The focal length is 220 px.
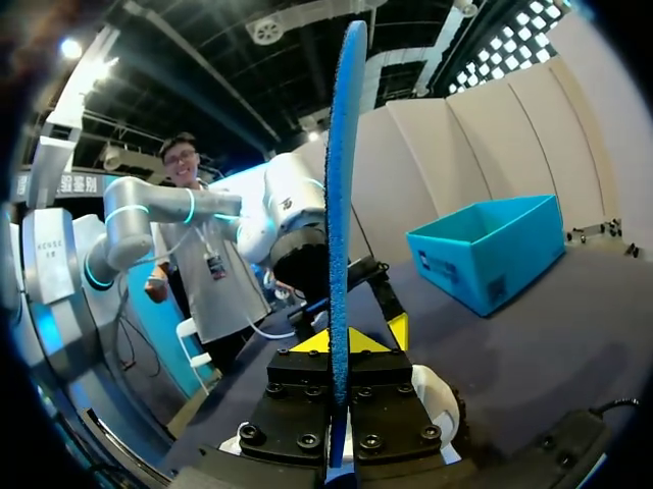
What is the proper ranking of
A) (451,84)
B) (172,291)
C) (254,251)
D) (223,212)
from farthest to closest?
(451,84)
(172,291)
(223,212)
(254,251)

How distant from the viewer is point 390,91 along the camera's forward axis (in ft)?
15.791

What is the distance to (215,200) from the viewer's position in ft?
1.909

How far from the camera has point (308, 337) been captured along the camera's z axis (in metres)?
0.252

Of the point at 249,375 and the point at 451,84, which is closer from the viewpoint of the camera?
the point at 249,375

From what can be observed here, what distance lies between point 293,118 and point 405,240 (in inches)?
202.05

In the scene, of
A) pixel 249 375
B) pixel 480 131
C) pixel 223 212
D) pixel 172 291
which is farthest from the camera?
pixel 172 291

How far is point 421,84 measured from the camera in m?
4.403

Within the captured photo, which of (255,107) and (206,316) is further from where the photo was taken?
(255,107)

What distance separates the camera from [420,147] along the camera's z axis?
63.82 inches

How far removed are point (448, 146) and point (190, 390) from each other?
3739mm

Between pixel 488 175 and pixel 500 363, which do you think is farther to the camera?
pixel 488 175

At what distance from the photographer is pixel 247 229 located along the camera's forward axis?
0.378m

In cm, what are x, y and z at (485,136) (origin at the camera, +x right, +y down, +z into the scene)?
(145.1, -115.8, 158.3)

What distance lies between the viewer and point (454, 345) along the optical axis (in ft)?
0.947

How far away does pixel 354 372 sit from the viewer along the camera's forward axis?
0.234 ft

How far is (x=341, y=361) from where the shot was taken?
0.075 meters

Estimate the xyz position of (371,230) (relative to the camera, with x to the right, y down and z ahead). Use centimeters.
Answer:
(26.9, -17.5, 188.2)

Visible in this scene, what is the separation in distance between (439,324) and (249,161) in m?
5.941

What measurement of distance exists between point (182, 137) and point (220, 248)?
0.538 metres

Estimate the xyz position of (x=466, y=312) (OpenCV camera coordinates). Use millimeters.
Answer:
(243, 120, 354)

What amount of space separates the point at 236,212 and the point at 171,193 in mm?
260

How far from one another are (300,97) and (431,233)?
18.775 feet
